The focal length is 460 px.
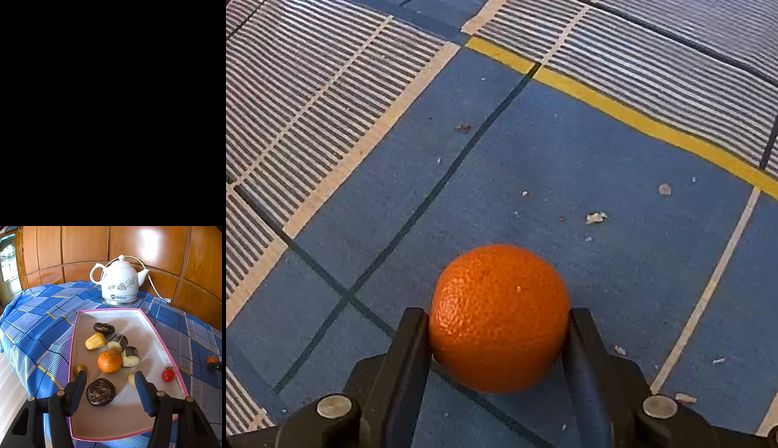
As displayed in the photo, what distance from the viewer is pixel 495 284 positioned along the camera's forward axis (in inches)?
4.24

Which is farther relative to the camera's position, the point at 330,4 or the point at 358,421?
the point at 330,4

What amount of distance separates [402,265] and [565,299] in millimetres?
58

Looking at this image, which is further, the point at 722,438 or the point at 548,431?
the point at 548,431

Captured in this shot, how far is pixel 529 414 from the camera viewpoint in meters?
0.12

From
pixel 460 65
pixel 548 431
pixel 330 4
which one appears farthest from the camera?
pixel 330 4

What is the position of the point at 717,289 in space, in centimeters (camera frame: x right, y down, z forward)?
(6.7, 2.1, 12.9)

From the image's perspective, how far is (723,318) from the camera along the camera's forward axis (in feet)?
0.41

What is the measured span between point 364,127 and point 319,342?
0.09m

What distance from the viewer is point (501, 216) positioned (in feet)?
0.49

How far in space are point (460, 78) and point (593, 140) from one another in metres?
0.06

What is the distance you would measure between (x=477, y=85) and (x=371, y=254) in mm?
77

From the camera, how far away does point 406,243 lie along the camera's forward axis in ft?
0.49

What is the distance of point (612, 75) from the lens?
0.541 feet

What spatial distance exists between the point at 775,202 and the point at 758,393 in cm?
6.4

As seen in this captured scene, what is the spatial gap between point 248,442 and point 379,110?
137 mm

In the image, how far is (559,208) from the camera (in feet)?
0.48

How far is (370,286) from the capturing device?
5.68 inches

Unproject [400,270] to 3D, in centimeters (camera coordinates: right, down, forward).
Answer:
(-3.3, 1.5, 14.6)

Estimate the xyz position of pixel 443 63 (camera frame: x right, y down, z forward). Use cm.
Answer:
(-2.4, -6.7, 17.9)

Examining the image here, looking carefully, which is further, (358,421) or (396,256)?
(396,256)

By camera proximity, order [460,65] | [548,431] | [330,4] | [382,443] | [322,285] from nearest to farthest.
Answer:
[382,443], [548,431], [322,285], [460,65], [330,4]

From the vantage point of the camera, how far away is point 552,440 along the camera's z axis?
0.388 ft
